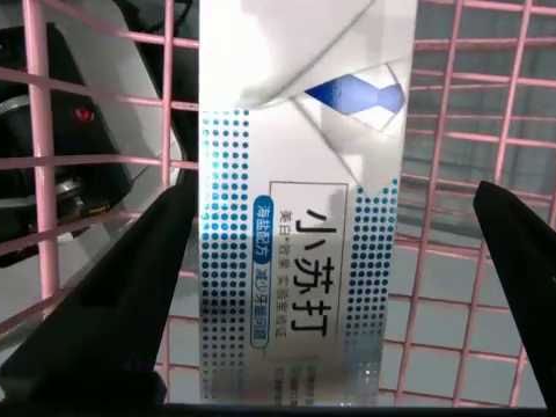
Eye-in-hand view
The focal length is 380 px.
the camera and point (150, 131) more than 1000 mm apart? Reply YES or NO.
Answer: NO
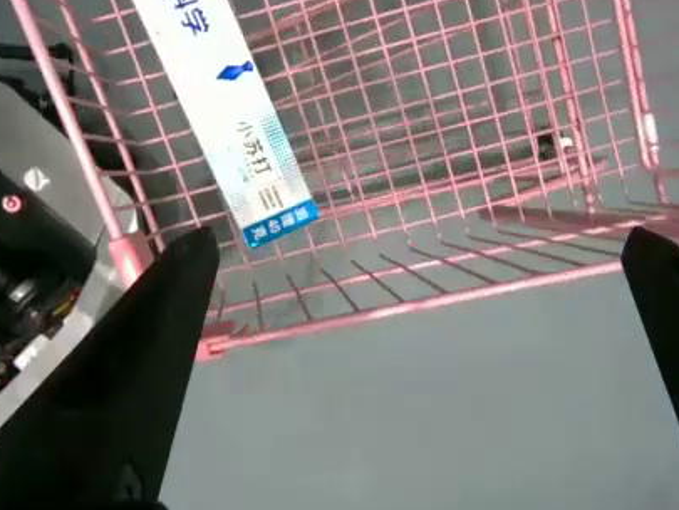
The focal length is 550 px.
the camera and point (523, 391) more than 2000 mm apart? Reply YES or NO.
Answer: NO
